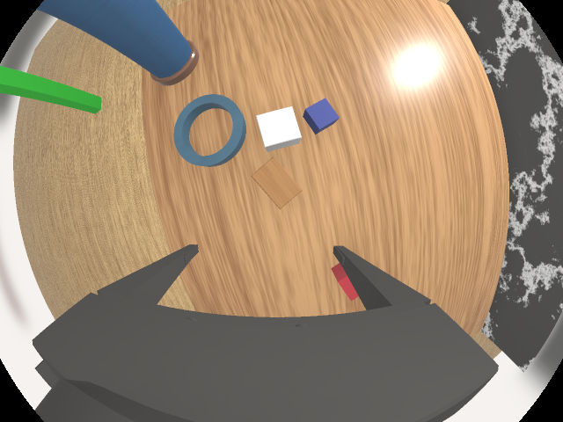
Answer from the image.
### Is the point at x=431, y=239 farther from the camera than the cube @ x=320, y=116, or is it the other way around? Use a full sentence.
Comparing how far the point at x=431, y=239 and the cube @ x=320, y=116 are from the camera, the farther is the point at x=431, y=239.

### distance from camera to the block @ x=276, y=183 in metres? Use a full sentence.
In camera coordinates, the block @ x=276, y=183 has a depth of 0.249 m.

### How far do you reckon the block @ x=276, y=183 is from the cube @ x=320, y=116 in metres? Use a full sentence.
Measured in 3D, the distance from the block @ x=276, y=183 to the cube @ x=320, y=116 is 0.103 m.

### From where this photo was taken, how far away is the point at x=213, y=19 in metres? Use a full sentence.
The camera depth at the point at x=213, y=19 is 0.223 m.

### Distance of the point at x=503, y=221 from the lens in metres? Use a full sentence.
Relative to the camera, the point at x=503, y=221 sits at a depth of 0.280 m.

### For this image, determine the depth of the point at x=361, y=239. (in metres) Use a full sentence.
Measured from the camera, the point at x=361, y=239 is 0.286 m away.

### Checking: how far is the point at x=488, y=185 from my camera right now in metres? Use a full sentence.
The range from the camera to the point at x=488, y=185 is 0.266 m.

